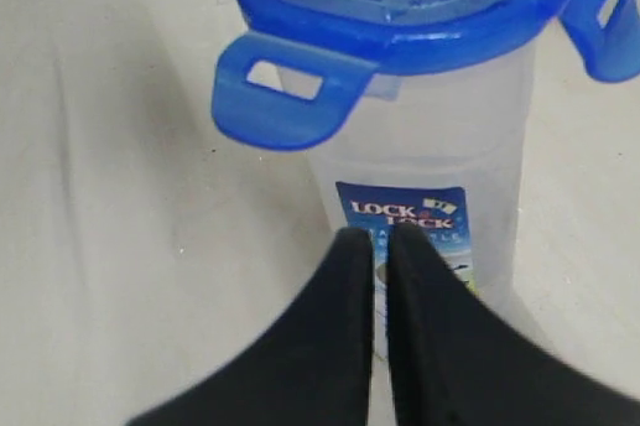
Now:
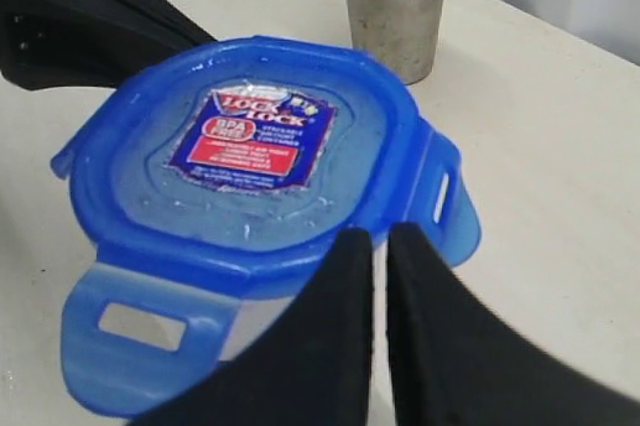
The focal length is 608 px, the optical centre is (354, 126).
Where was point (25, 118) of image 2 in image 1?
[208, 26]
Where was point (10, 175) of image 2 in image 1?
[192, 71]
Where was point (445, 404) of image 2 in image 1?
on the gripper
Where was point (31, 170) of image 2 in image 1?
[210, 69]
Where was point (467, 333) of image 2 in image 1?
on the gripper
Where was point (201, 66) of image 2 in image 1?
out of view
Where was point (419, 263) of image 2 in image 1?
on the gripper
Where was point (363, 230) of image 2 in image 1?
on the gripper
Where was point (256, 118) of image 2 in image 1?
out of view
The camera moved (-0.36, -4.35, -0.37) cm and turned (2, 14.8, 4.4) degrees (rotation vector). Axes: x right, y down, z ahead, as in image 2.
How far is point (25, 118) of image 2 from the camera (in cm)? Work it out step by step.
Same point in image 1: (208, 26)
Lens distortion: small
Corrected for the turn = (208, 26) rotated by (-2, -14.8, -4.4) degrees = (20, 57)
Shift in y = 57 - 118 = -61 px
Pixels from centre = 57 - 126 = -69 px
Depth = (focal length * move down - pixels from centre * move ahead) / shift = (608 * (-4.35) - (-69) * (-0.37)) / (-61) = (-2644.8 - 25.53) / (-61) = -2670.33 / (-61) = 43.8 cm
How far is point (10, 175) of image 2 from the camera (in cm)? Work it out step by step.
Same point in image 1: (192, 71)
Lens distortion: small
Corrected for the turn = (192, 71) rotated by (-2, -14.8, -4.4) degrees = (4, 108)
Shift in y = 108 - 175 = -67 px
Pixels from centre = 108 - 126 = -18 px
Depth = (focal length * move down - pixels from centre * move ahead) / shift = (608 * (-4.35) - (-18) * (-0.37)) / (-67) = (-2644.8 - 6.66) / (-67) = -2651.46 / (-67) = 39.6 cm
